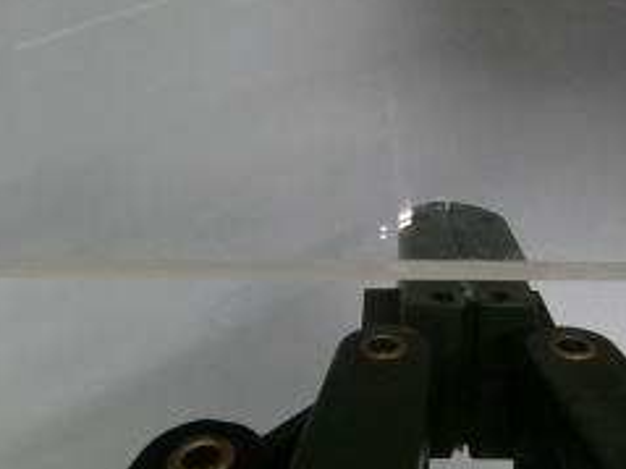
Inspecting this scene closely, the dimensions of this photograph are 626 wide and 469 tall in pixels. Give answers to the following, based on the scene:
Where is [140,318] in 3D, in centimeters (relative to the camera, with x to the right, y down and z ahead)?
(-3.5, 1.8, 12.6)

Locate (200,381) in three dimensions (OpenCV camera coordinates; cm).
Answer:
(-2.3, 3.0, 12.1)

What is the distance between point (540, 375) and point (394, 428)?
0.82 inches

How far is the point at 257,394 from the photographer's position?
4.76 inches

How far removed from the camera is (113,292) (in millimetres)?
128

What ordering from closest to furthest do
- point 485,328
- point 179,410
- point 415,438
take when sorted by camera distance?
1. point 415,438
2. point 485,328
3. point 179,410

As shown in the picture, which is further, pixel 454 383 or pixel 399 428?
pixel 454 383

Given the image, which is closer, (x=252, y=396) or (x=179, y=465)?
(x=179, y=465)

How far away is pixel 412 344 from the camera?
0.07 metres

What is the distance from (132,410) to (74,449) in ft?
0.04

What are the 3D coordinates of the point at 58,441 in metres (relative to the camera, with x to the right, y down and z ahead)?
(-0.047, 0.039, 0.113)

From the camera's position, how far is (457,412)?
80mm

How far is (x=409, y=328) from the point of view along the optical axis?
3.18 inches

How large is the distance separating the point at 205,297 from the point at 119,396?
0.03 metres

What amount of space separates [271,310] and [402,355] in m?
0.06

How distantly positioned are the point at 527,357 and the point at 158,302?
8.3 centimetres

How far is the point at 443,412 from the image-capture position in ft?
0.26

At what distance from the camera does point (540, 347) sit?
71 mm

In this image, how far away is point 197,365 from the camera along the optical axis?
0.12m

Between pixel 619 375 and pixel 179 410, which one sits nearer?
pixel 619 375

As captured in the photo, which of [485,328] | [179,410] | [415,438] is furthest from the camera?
[179,410]

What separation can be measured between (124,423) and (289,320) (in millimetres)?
37

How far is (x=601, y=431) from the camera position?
56 millimetres
